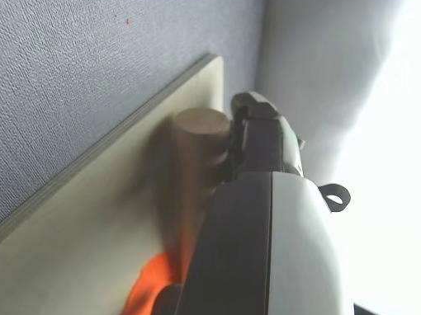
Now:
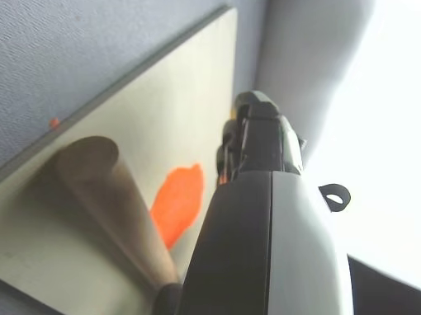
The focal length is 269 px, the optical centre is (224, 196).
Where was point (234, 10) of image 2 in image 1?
[220, 58]
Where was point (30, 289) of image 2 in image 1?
out of view
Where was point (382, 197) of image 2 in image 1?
[400, 248]
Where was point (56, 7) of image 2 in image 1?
out of view
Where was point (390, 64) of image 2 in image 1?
[409, 108]
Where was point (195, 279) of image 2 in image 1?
on the gripper
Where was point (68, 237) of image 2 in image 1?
out of view
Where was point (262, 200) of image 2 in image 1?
on the gripper
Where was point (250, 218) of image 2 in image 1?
on the gripper
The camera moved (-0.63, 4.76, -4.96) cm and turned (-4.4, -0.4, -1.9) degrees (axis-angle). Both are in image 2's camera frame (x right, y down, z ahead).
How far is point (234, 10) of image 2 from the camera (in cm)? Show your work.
In image 1: (220, 58)
Lens distortion: too large to triangulate
Depth by eye ≈ 19.9 cm
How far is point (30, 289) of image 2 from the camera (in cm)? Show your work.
In image 1: out of view, so can't triangulate
Depth by eye ≈ 13.2 cm
